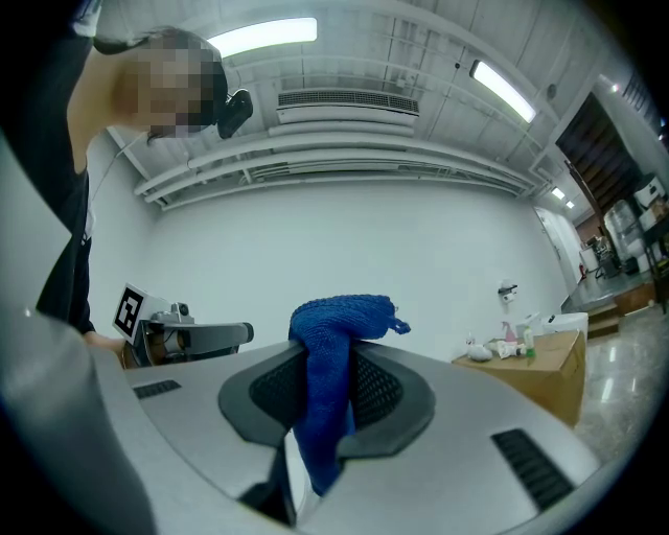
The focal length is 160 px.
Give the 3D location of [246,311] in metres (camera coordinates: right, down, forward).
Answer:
(-0.661, 0.368, 1.098)

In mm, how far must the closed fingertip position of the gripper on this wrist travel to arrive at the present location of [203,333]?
140

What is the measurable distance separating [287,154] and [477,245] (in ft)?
7.18

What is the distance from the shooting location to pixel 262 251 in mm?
1303

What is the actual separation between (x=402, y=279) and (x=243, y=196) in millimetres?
1838

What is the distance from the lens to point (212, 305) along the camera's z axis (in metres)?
1.10

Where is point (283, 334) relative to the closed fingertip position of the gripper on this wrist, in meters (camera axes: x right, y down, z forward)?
(-0.338, 0.452, 0.937)

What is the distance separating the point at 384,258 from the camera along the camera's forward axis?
50.91 inches

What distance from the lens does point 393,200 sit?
1576mm

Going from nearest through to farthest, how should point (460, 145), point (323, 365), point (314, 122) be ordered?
point (323, 365) < point (314, 122) < point (460, 145)

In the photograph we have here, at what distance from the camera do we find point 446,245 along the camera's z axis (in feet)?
4.49

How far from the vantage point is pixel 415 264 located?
1276 mm

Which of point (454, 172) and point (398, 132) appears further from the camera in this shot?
point (454, 172)

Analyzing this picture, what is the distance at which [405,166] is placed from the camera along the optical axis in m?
1.66

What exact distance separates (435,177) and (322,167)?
138.5cm

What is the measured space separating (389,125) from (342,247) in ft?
4.14

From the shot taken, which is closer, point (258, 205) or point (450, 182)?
point (258, 205)

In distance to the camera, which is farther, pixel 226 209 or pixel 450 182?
pixel 450 182

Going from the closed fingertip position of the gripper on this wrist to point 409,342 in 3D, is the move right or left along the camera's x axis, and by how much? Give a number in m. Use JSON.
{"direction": "right", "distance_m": 0.574}

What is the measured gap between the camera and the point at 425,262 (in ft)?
4.22

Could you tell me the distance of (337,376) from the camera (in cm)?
8.3

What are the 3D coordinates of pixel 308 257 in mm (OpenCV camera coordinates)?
(-192, -54, 1283)

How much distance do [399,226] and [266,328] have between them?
146.5cm

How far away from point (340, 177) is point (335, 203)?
323 mm

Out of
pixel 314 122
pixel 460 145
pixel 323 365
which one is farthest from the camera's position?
pixel 460 145

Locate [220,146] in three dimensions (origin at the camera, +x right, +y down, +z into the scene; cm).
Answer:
(-116.3, -121.8, 120.2)

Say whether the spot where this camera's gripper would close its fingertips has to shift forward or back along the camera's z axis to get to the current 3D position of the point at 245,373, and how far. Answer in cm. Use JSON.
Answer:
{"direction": "back", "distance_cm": 5.2}
